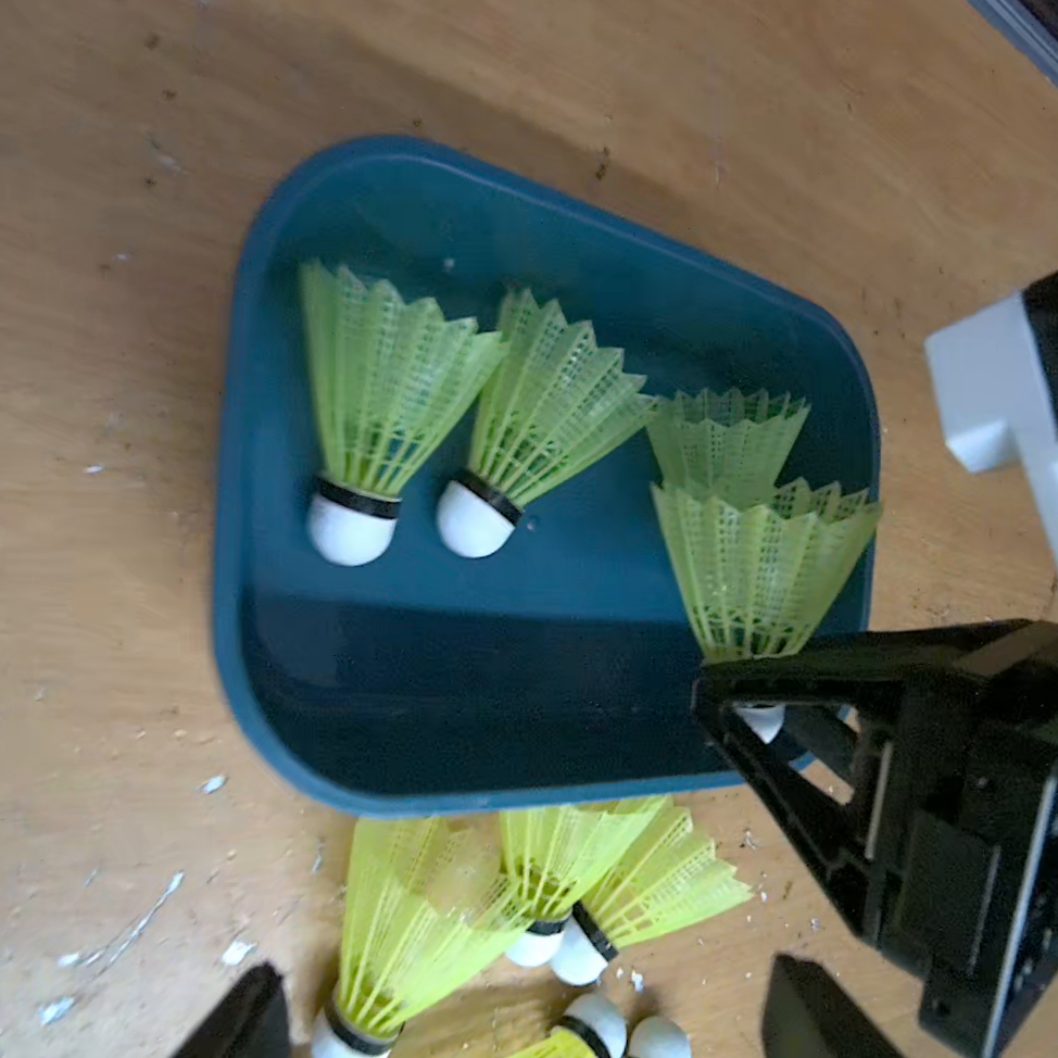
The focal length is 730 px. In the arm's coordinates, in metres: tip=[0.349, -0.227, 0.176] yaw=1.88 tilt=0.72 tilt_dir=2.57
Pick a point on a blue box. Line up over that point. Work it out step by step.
Blue box: pixel (438, 681)
Spot straight below the gripper: (222, 735)
Offset right in the picture ≈ 0.075 m
Offset up in the picture ≈ 0.010 m
Picture right, in the arm's axes = (cos(yaw), sin(yaw)) = (cos(1.88), sin(1.88)) = (-0.304, 0.953)
Picture up, in the arm's axes = (-sin(yaw), cos(yaw)) = (-0.953, -0.304)
Move = offset right × picture right + offset up × picture up = 0.075 × (-0.304, 0.953) + 0.010 × (-0.953, -0.304) = (-0.032, 0.068) m
New position = tip + move = (0.349, -0.227) + (-0.032, 0.068) = (0.317, -0.159) m
Distance to move = √((-0.032)² + 0.068²) = 0.075 m
Lined up before moving (within 0.02 m)? 0.075 ≥ 0.02, so no
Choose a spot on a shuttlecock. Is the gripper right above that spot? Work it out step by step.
Shuttlecock: pixel (401, 365)
Spot straight below the gripper: (222, 735)
Offset right in the picture ≈ 0.039 m
Offset up in the picture ≈ 0.103 m
Picture right, in the arm's axes = (cos(yaw), sin(yaw)) = (cos(1.88), sin(1.88)) = (-0.304, 0.953)
Picture up, in the arm's axes = (-sin(yaw), cos(yaw)) = (-0.953, -0.304)
Move = offset right × picture right + offset up × picture up = 0.039 × (-0.304, 0.953) + 0.103 × (-0.953, -0.304) = (-0.110, 0.006) m
New position = tip + move = (0.349, -0.227) + (-0.110, 0.006) = (0.239, -0.221) m
Distance to move = √((-0.110)² + 0.006²) = 0.110 m
Lined up (within 0.02 m)? 0.110 ≥ 0.02, so no
